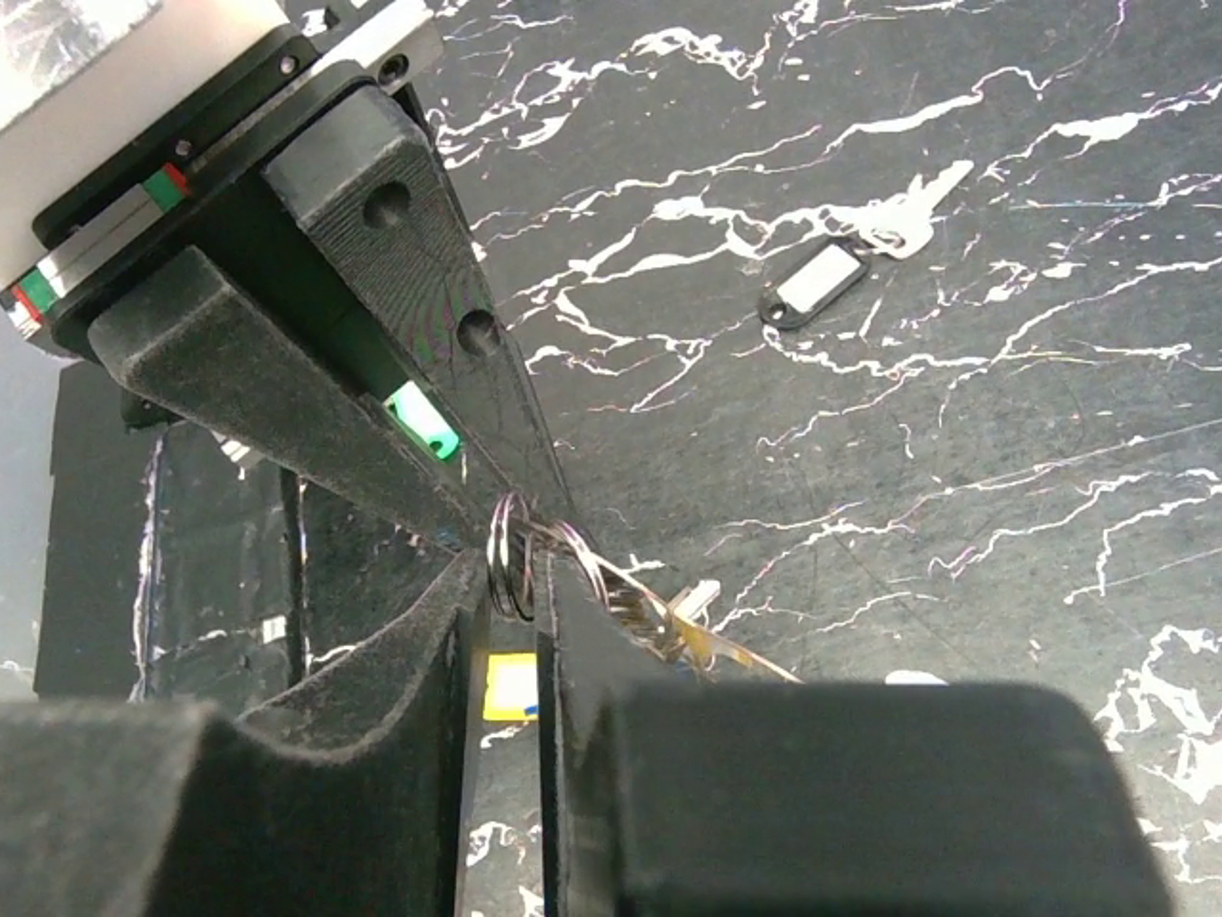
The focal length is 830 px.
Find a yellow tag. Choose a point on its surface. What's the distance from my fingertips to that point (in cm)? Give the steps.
Where the fingertips would meet: pixel (509, 565), depth ≈ 14.9 cm
Yellow tag: pixel (508, 688), depth ≈ 28.5 cm
Ahead = object depth − fingertip depth = 28.5 − 14.9 = 13.6 cm
Right of the fingertips ≈ -0.7 cm
Down from the fingertips ≈ 5.9 cm
Distance = √(ahead² + right² + down²) = √(13.6² + (-0.7)² + 5.9²) = 14.8 cm
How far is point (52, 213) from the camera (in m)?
0.119
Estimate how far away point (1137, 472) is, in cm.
25.9
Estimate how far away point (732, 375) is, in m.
0.314
